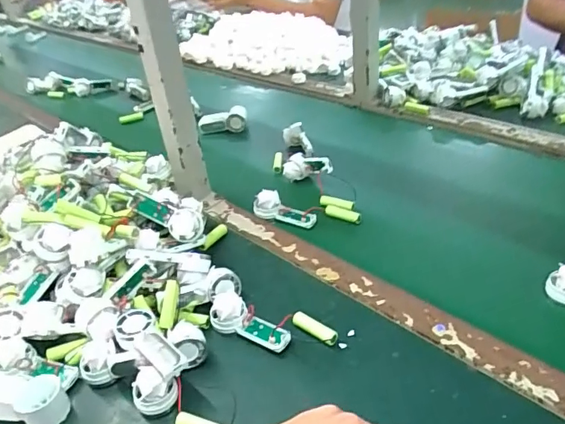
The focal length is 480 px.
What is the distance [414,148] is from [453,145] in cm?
6.2

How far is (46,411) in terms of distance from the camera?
44.8cm

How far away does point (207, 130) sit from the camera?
3.395ft

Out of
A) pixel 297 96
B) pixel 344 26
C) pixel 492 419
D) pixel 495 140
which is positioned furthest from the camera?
pixel 344 26

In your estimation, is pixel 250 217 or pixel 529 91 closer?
pixel 250 217

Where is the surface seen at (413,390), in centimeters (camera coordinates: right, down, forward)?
(12.0, 16.3, 44.1)

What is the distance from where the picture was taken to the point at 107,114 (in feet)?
4.29

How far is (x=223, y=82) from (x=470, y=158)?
81.9 centimetres

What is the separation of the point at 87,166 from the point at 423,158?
0.51 metres

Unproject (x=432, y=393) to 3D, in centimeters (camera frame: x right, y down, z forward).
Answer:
(13.5, 16.4, 43.6)

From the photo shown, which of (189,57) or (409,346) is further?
(189,57)

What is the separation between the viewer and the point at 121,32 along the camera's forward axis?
1945 mm

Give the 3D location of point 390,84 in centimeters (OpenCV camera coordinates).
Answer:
(20.9, -24.8, 94.2)

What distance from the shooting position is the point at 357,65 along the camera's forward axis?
38.19 inches

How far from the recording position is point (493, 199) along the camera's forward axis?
24.57 inches

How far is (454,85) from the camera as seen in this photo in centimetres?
87.6

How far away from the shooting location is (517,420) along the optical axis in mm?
412

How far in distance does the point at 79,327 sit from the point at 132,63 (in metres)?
1.41

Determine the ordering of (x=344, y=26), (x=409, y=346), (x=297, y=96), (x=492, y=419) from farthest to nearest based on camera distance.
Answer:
1. (x=344, y=26)
2. (x=297, y=96)
3. (x=409, y=346)
4. (x=492, y=419)

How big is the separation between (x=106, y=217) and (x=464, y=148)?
559 millimetres

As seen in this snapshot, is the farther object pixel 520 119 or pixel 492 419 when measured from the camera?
pixel 520 119

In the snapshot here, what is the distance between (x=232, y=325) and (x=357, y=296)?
0.14 metres

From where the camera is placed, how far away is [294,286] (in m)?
0.57
